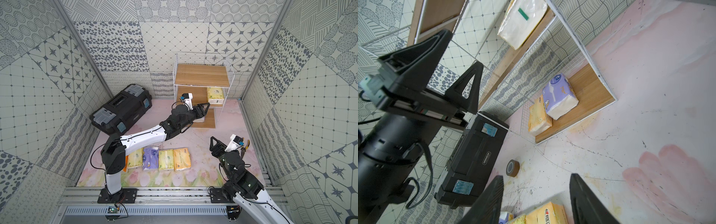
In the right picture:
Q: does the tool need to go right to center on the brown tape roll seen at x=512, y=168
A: no
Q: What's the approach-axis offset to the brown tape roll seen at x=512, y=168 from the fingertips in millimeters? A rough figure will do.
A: About 272 millimeters along the axis.
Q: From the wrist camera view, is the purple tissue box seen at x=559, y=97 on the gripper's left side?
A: no
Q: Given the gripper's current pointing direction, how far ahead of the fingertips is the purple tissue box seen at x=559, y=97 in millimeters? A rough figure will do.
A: Roughly 300 millimeters ahead of the tips.
